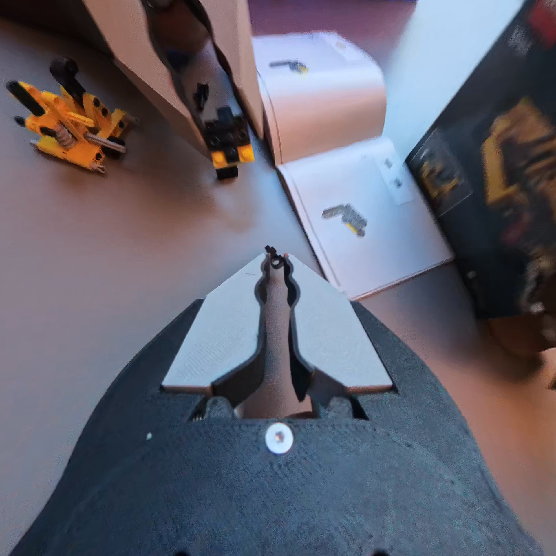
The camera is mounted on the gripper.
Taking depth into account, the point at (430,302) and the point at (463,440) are 13.8 centimeters apart.
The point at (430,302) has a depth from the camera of 17.1 centimeters.
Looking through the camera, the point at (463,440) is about 5.3 centimeters away.
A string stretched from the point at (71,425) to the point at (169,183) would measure 16.3 centimeters.
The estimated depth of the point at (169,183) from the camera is 17.5 centimeters.
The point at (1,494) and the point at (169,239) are 15.9 centimeters apart.
